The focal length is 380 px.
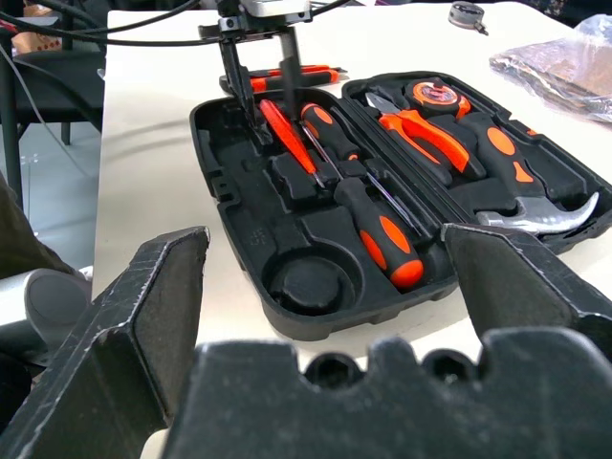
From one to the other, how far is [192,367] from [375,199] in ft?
0.813

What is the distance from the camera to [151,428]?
6.5 centimetres

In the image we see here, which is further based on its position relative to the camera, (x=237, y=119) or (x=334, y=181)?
(x=237, y=119)

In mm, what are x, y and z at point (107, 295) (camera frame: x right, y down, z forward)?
(-32, 11, 62)

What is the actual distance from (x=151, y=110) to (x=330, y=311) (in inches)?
11.29

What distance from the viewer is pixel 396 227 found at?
25.1cm

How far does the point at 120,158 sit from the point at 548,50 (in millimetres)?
540

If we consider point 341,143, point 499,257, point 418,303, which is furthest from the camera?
point 341,143

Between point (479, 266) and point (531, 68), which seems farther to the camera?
point (531, 68)

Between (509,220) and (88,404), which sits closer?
(88,404)

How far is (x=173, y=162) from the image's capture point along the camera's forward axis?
1.047ft

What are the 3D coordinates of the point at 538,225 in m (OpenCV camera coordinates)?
(0.165, -0.001, 0.260)

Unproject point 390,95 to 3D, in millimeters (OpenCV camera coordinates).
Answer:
(92, -135, 386)

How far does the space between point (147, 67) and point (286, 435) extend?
0.494 meters

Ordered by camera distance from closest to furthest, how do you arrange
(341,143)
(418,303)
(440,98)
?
1. (418,303)
2. (341,143)
3. (440,98)

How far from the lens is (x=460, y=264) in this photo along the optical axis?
9.4 cm

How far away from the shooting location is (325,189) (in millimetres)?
285

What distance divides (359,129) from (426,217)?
110mm

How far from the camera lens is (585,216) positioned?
267mm

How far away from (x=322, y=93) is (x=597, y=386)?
357mm

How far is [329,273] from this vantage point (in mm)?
228

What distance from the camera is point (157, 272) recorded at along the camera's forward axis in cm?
6.6

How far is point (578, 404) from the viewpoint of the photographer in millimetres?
41
